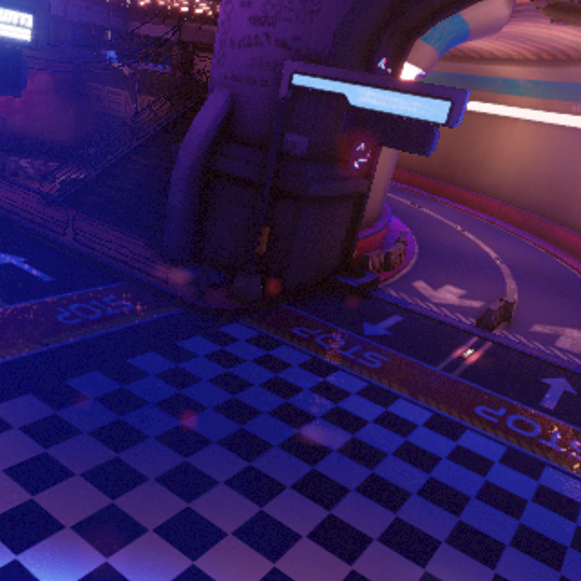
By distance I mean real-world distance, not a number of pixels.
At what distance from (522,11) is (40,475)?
95.7ft

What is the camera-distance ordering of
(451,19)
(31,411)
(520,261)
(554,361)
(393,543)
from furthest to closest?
1. (520,261)
2. (451,19)
3. (554,361)
4. (31,411)
5. (393,543)

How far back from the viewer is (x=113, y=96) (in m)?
35.8

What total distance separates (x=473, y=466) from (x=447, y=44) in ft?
70.2

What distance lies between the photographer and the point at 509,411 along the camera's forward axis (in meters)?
15.9

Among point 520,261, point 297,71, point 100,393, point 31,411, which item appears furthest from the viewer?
point 520,261

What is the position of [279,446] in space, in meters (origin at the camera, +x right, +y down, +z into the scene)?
(-0.26, 3.30, 11.90)

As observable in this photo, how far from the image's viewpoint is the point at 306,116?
64.2ft

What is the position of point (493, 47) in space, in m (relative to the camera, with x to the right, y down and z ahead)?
(14.51, -17.43, 45.88)

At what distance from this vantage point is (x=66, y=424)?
35.8 feet

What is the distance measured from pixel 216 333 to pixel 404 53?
12934mm

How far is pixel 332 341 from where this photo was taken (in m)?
18.0

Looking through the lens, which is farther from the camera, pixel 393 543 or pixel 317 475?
pixel 317 475

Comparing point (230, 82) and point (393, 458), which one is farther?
point (230, 82)

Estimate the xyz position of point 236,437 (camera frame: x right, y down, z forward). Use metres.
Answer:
(-1.17, 3.11, 11.85)

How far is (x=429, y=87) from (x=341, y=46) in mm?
5073

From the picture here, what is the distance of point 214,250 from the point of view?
21.9 meters

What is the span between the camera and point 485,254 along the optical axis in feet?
117

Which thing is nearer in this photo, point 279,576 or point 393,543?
point 279,576

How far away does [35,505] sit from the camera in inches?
343

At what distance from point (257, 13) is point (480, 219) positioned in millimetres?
32917

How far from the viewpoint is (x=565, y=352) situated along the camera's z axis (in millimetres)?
21690

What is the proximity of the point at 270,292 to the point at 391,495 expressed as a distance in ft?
33.1
